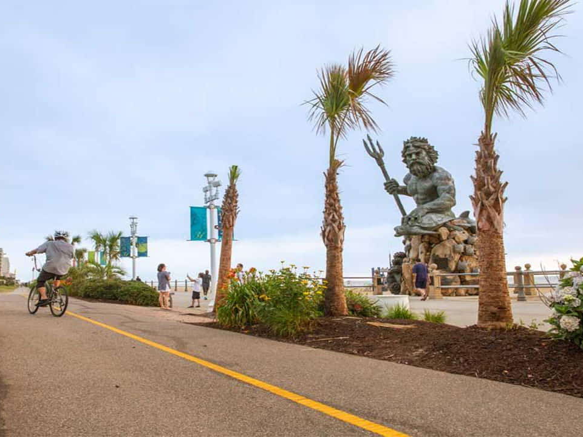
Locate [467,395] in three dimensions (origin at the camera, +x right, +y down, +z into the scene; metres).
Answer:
(1.70, 1.72, 5.25)

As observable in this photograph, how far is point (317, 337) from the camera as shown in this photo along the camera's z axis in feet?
30.6

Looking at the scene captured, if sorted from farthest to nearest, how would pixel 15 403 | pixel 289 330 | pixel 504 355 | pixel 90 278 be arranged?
pixel 90 278
pixel 289 330
pixel 504 355
pixel 15 403

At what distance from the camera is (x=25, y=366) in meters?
6.08

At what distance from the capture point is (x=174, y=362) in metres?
6.70

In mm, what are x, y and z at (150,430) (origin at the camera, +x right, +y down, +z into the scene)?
(-1035, 1561, 3879)

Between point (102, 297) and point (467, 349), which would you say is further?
point (102, 297)

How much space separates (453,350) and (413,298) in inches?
614

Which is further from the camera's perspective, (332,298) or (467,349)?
(332,298)

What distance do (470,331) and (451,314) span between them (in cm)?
559

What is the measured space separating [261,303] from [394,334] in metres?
2.81

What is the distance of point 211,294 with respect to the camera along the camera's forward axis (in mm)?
21480

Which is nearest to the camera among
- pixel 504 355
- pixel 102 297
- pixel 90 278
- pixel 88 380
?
pixel 88 380

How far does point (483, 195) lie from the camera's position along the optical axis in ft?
27.2

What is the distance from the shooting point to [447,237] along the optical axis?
971 inches

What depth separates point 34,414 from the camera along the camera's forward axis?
4231mm

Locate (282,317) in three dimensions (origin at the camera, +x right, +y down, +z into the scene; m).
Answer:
(-0.18, 1.80, 9.68)

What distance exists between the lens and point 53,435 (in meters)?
3.72

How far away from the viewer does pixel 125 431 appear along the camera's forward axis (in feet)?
12.6

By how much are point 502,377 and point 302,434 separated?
10.5 ft

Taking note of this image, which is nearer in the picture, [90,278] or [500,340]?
[500,340]

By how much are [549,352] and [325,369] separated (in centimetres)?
268

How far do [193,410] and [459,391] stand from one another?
269 cm
